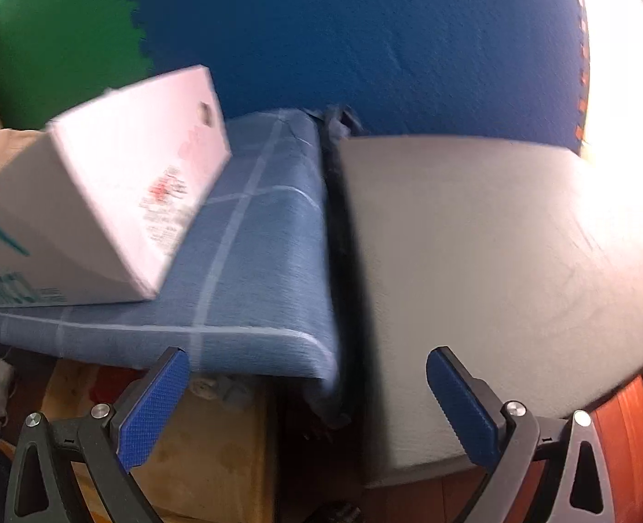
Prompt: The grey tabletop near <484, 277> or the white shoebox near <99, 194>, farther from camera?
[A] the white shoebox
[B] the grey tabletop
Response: B

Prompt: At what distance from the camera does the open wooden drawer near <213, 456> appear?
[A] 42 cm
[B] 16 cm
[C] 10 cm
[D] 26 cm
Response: D

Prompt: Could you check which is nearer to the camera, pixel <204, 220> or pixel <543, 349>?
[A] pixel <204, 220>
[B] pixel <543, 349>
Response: B

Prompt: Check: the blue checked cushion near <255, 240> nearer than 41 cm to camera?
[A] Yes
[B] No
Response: A

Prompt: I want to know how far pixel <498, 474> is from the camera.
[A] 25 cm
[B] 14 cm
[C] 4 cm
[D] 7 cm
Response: C

